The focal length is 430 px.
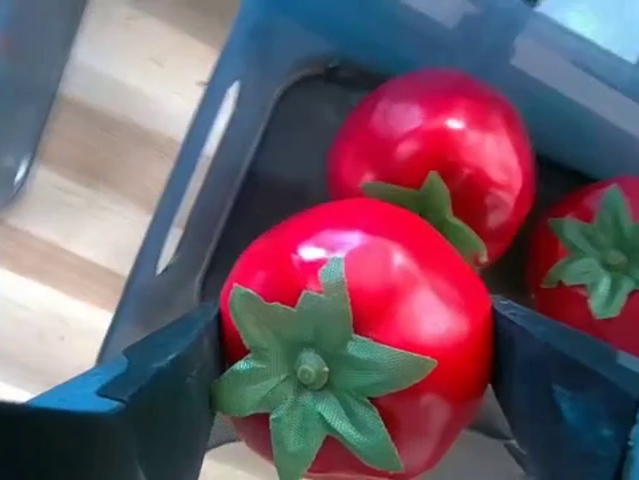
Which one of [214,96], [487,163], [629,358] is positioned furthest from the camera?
[214,96]

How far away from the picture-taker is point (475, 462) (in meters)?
0.205

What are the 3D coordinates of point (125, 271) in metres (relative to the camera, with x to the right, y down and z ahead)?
(-0.080, 0.013, 0.179)

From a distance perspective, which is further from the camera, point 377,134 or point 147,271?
point 147,271

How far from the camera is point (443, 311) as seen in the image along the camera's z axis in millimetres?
87

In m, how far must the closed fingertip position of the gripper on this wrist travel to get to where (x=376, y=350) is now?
0.027

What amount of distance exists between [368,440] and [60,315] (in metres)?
0.150

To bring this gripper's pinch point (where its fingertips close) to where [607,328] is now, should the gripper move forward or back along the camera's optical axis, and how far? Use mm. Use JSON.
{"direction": "forward", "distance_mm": 32}

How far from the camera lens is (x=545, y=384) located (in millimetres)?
78

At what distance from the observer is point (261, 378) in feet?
0.281

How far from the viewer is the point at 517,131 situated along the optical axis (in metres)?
0.131

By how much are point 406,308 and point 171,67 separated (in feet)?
0.470

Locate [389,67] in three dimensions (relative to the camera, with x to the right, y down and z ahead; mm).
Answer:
(29, -71, 179)

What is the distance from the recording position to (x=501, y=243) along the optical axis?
0.445 ft

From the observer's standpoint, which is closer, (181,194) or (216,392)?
(216,392)

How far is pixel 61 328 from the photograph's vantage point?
0.177m

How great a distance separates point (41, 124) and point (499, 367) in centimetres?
18.0

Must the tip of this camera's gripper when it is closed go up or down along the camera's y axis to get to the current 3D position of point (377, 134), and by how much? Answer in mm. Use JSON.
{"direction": "up", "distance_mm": 51}

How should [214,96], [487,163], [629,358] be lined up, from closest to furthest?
[629,358] < [487,163] < [214,96]

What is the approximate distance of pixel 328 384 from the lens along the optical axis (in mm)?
85

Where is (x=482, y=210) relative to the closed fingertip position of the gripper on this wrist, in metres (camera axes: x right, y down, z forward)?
(0.037, -0.028, 0.019)

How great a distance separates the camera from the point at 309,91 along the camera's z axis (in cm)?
18.0

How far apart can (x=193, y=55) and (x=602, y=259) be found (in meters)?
0.169

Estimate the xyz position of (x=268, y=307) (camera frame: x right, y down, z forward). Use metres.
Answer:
(-0.010, 0.013, 0.085)

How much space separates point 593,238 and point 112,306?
0.185 meters

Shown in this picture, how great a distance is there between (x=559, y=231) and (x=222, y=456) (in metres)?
0.166
